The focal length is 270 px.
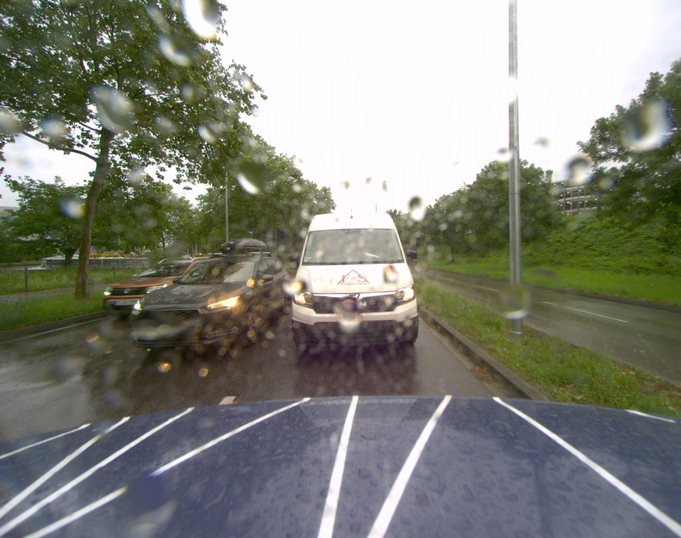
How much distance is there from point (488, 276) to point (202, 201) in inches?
913

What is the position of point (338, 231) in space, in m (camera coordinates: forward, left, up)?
(5.38, 0.03, 0.74)

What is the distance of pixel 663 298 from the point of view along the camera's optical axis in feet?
28.8

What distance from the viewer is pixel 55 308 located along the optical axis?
9.22 metres

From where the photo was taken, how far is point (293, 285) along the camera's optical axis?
14.5ft

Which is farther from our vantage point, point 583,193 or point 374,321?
point 583,193

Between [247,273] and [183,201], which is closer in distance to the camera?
[247,273]

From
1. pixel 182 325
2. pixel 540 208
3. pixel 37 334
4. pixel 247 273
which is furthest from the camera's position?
pixel 540 208

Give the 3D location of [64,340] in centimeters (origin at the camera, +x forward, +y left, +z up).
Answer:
(655, 614, -159)

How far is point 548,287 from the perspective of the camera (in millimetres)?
13622

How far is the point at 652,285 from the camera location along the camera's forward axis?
37.5 ft

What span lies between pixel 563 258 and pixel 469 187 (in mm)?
10249

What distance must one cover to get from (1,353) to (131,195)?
8.83 meters

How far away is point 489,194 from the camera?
22.4 meters

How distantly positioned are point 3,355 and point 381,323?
27.4ft

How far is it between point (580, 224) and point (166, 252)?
135ft

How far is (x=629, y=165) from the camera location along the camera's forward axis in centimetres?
929

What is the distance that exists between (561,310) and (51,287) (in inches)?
980

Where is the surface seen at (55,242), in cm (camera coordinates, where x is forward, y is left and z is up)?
(2611, 2555, 244)

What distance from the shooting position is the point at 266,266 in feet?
22.6

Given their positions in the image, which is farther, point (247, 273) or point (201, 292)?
point (247, 273)

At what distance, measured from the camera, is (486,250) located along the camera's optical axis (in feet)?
137

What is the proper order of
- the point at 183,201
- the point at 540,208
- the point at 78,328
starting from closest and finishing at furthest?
the point at 78,328
the point at 540,208
the point at 183,201
